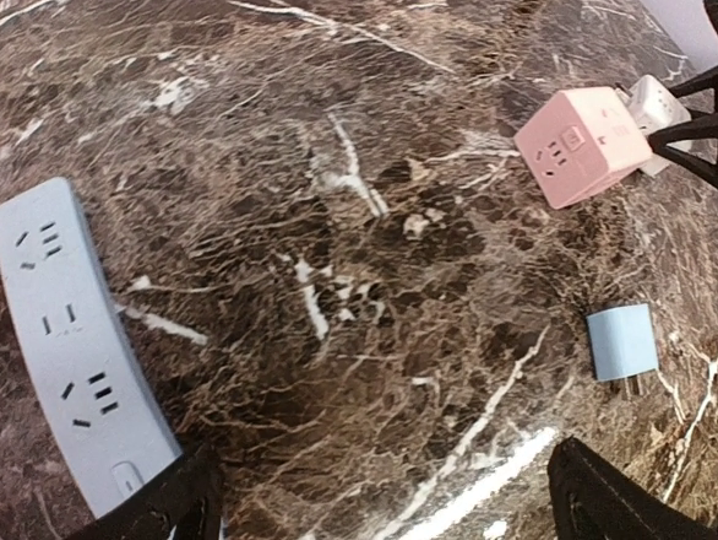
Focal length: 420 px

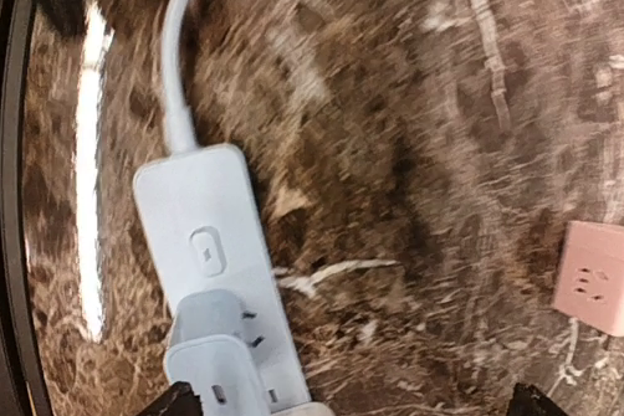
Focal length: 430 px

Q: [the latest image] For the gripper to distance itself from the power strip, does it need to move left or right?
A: Right.
